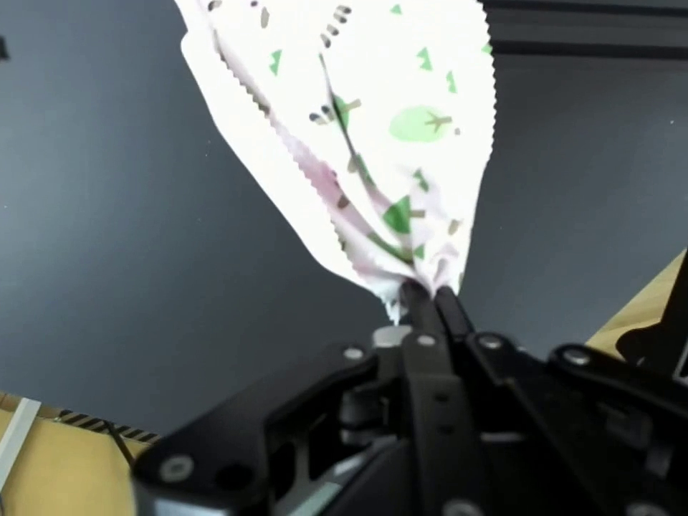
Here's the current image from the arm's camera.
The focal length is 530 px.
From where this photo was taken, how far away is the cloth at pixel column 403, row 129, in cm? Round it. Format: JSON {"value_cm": 16}
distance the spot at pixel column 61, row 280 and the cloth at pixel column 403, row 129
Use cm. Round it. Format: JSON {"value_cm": 41}
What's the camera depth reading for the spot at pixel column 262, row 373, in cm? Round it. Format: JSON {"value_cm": 56}
